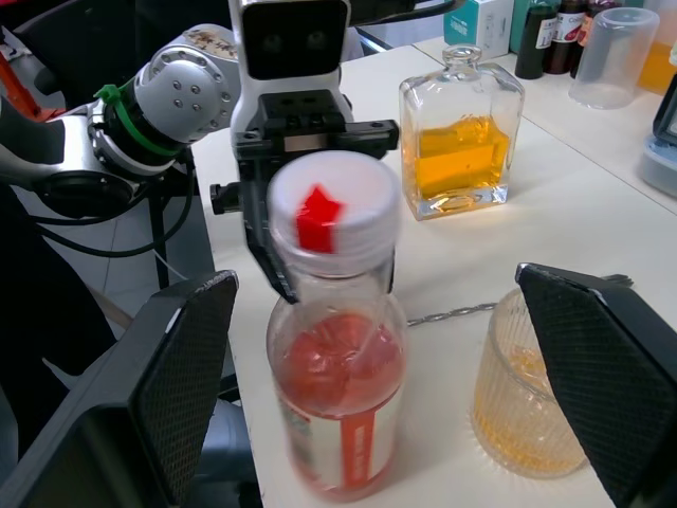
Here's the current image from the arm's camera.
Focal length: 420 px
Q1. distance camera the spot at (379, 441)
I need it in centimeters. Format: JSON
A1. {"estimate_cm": 19.3}

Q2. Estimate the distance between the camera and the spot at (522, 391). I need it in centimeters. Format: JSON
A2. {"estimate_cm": 18.0}

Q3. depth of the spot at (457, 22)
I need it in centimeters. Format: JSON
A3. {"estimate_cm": 61.7}

